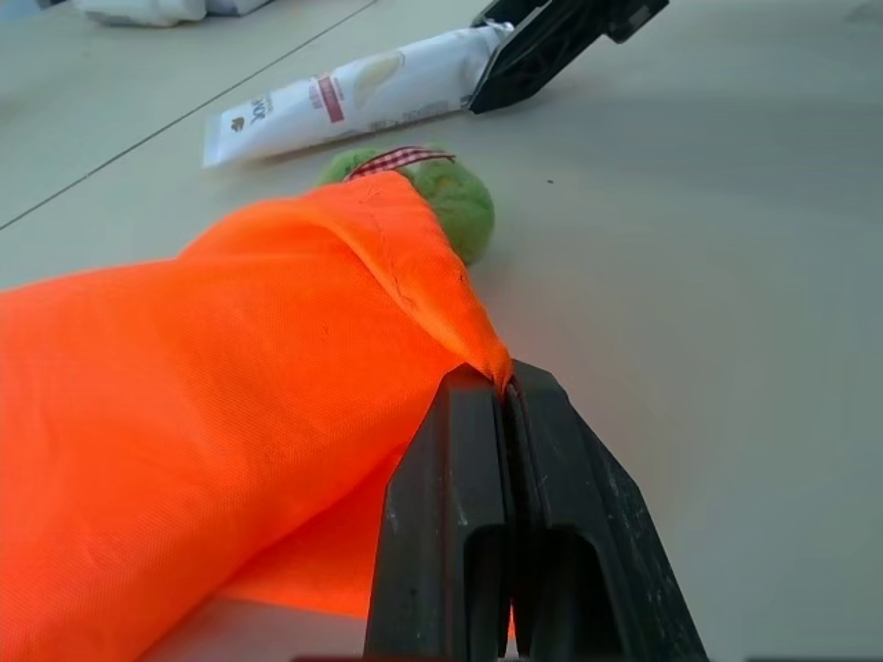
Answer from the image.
Q1. Which 3D move takes the fuzzy green pompom @ (461, 203) to the white tube @ (428, 79), stated as camera left/right, up/down and forward/back distances? Report lengths in cm.
A1. left by 1.3 / up by 8.2 / forward by 8.2

Q2. Is the gripper opening of 7 cm wide enough to fit around the white tube? Reply YES or NO.
A2. YES

